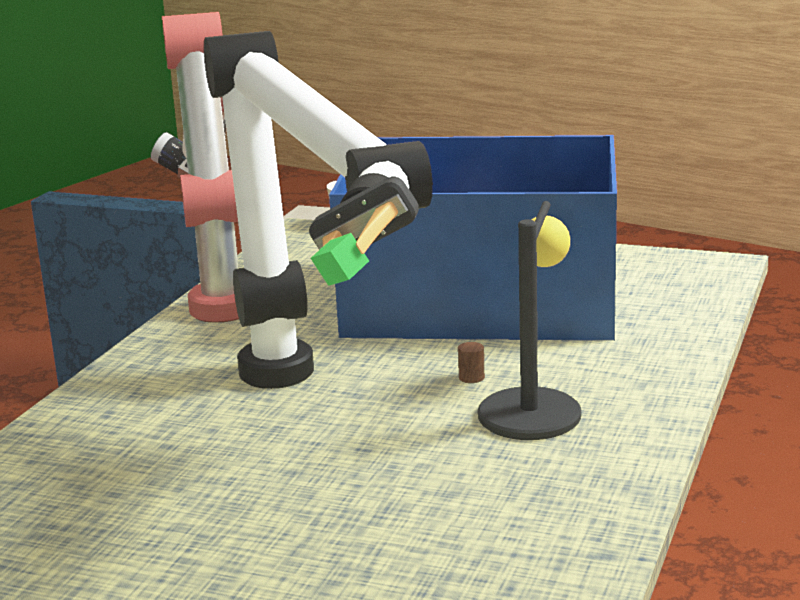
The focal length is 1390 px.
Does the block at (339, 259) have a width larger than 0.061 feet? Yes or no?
Yes.
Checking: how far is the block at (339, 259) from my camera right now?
4.6 feet.
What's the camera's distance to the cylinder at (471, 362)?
6.1 feet.
